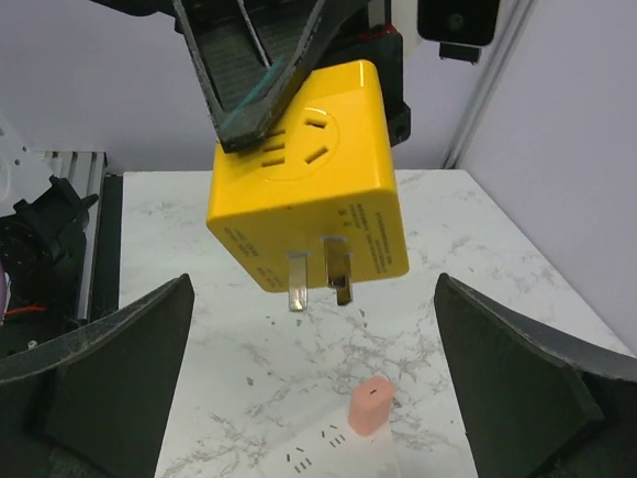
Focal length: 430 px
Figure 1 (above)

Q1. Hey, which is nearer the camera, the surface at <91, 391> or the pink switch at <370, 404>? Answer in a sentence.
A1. The surface at <91, 391> is nearer the lens.

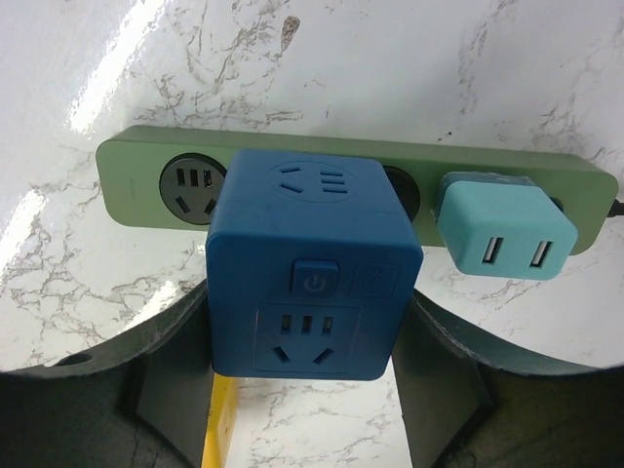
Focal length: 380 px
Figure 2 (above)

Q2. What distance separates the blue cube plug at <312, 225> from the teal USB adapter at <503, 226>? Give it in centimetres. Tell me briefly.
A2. Close to 7.6 cm.

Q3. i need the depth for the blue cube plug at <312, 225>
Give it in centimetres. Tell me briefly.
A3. 10.3 cm or so.

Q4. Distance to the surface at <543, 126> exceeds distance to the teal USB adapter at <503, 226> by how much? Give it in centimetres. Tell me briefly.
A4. 5.7 cm farther.

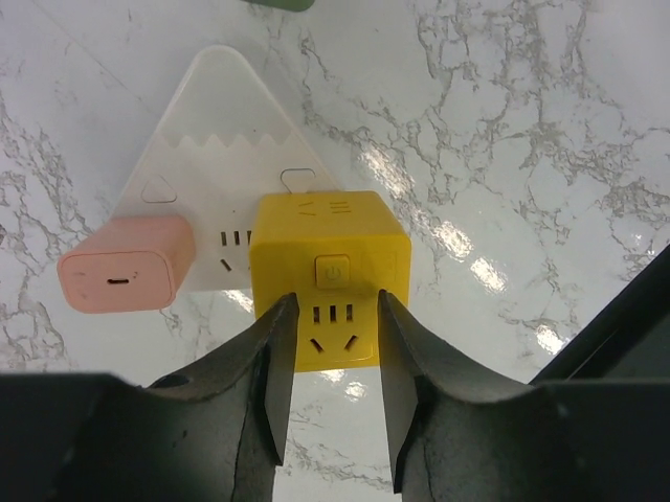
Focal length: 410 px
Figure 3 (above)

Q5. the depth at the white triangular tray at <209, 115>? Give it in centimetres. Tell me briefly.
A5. 18.0 cm, roughly.

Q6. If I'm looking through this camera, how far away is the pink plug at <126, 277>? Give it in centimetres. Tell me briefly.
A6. 15.8 cm, roughly.

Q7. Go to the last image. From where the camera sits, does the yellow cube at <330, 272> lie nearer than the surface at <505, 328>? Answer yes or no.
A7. yes

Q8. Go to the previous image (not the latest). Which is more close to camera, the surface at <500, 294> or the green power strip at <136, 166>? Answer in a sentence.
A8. The green power strip at <136, 166> is closest.

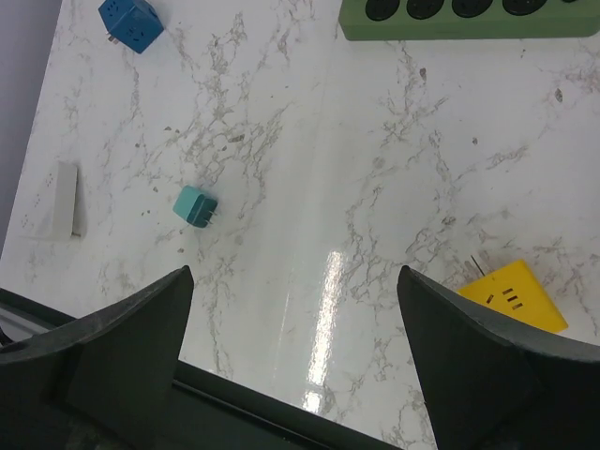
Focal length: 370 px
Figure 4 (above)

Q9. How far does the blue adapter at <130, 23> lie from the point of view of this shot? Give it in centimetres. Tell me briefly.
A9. Estimated at 53.6 cm.

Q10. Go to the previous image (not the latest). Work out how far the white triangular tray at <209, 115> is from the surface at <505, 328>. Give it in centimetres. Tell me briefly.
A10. approx 21.6 cm

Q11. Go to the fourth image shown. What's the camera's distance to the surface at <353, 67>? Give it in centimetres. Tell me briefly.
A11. 42.8 cm or so.

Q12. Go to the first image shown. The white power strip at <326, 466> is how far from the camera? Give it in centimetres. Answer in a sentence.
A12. Its depth is about 39.7 cm.

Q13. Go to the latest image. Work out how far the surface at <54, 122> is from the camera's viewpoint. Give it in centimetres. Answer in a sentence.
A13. Its depth is about 65.7 cm.

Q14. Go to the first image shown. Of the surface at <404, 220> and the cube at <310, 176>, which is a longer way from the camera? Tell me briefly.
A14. Looks like the surface at <404, 220>.

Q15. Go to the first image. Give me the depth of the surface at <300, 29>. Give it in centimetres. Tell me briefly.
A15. Depth: 16.1 cm.

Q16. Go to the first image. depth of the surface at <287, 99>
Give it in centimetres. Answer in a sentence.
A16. The depth is 14.3 cm.

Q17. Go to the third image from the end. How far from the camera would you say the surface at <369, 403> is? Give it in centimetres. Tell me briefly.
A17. 29.5 cm from the camera.

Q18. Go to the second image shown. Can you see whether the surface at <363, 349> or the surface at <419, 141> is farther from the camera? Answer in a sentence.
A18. It's the surface at <419, 141>.

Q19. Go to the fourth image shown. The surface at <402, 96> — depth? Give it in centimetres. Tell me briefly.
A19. Around 39.9 cm.

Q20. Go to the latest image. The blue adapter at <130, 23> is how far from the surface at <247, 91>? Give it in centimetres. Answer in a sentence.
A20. It comes to 22.1 cm.

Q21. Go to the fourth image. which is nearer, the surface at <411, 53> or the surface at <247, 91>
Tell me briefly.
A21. Looks like the surface at <411, 53>.

